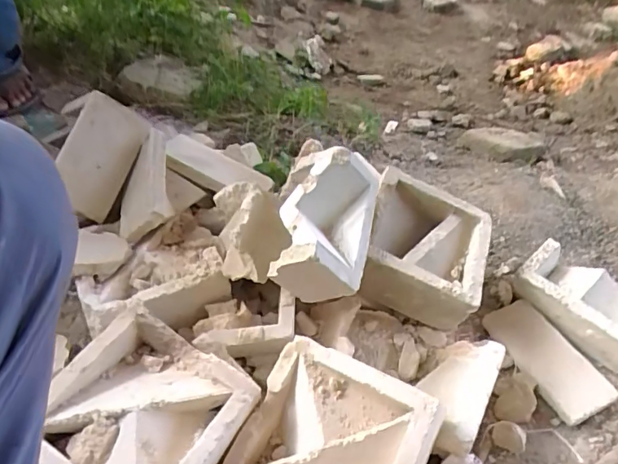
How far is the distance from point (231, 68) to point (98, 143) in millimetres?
653

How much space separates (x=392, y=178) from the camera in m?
0.839

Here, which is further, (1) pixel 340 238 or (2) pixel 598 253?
(2) pixel 598 253

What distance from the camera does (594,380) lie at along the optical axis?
0.757 metres

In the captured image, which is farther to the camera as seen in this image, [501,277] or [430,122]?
[430,122]

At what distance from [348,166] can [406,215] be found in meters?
0.143

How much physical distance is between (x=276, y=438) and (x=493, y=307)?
1.495 feet

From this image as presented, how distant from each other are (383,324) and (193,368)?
0.315 metres

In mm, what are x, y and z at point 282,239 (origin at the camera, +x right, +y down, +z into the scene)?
(-37, 10, 710)

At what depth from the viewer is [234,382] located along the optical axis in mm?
597

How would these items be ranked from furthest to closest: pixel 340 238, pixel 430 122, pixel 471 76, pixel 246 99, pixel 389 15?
pixel 389 15 → pixel 471 76 → pixel 430 122 → pixel 246 99 → pixel 340 238

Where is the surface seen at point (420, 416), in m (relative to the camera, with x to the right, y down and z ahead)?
(0.124, 0.205, 0.556)

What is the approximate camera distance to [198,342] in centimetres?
68.4

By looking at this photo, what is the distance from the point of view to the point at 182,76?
4.066 ft

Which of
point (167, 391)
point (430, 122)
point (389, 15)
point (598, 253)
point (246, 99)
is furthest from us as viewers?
point (389, 15)

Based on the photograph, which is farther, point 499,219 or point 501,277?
point 499,219

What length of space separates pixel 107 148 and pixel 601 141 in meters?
1.700

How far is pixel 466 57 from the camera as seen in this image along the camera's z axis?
2692mm

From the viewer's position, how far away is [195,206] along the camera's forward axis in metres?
0.890

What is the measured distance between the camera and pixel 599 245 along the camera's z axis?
40.82 inches

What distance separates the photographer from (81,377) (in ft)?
1.963

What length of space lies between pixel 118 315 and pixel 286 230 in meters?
0.241

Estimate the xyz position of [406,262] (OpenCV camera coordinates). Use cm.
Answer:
(14.5, 4.6, 73.7)
